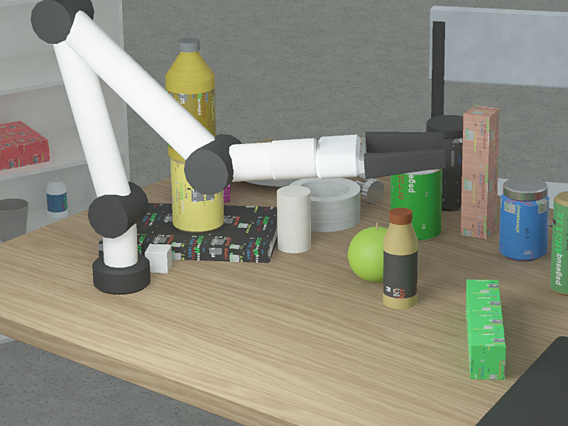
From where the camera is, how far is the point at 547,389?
214.8 cm

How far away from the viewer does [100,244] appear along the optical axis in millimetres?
2577

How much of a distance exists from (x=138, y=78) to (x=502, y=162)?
336.8 cm

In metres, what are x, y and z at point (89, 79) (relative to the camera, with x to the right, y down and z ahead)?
(-0.256, -0.175, 2.385)

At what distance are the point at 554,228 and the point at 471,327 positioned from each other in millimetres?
254

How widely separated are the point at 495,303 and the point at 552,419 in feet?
0.846

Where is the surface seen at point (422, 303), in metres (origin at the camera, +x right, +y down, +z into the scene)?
(0.185, 0.120, 2.417)

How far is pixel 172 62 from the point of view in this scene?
261.78 inches

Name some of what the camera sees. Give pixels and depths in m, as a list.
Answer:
- bolt (371, 191): 2.756 m

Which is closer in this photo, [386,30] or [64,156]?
[64,156]

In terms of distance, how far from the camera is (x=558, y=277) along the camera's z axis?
2.427 meters

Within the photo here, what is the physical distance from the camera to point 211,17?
7242 millimetres

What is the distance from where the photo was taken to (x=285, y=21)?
716.5 centimetres

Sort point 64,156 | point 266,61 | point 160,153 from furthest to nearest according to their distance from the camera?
1. point 266,61
2. point 160,153
3. point 64,156

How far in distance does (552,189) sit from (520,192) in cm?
152.0

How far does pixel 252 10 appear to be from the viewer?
733.9 cm

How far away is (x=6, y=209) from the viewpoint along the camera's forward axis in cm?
444.7

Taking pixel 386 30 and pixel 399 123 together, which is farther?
pixel 386 30
